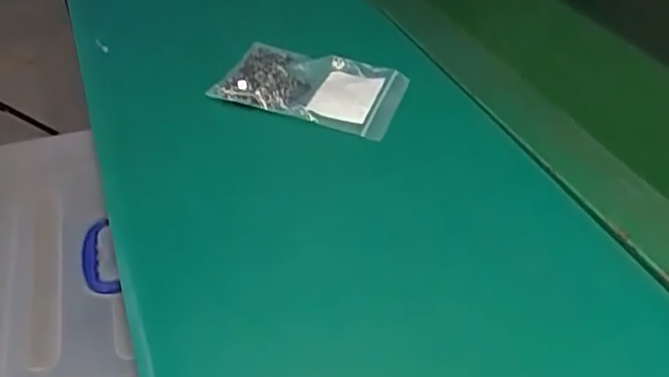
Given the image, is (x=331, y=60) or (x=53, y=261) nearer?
(x=331, y=60)

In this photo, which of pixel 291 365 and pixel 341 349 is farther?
pixel 291 365

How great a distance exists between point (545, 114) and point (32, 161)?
34.54 inches

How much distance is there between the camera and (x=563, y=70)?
3.734 ft

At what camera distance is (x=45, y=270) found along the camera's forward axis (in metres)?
0.928

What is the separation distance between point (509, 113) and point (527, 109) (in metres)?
0.034

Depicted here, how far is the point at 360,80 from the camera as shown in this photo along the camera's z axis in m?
0.561

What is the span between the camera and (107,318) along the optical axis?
112.8cm

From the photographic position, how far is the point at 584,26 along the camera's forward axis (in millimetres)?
1032

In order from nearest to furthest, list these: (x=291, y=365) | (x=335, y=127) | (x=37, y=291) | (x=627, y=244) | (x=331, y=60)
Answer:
(x=627, y=244) < (x=335, y=127) < (x=331, y=60) < (x=291, y=365) < (x=37, y=291)

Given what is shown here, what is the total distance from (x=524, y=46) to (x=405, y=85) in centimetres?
63.8

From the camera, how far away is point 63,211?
1025 mm

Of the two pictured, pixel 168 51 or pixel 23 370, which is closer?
pixel 23 370

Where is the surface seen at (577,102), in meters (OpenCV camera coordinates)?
(0.452, -0.159, 1.208)

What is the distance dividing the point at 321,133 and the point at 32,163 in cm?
71.7

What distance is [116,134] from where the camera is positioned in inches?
44.34

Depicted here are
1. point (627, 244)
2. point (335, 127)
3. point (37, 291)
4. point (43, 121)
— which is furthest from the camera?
point (43, 121)

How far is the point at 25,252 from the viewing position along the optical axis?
1.006m

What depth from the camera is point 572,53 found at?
1.098 metres

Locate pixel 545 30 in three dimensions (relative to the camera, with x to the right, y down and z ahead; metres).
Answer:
(0.351, -0.263, 1.085)

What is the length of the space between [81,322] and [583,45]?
0.981 metres

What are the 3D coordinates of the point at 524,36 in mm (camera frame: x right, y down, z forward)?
(326, -259, 1112)

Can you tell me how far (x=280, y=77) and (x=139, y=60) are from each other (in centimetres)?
46.4
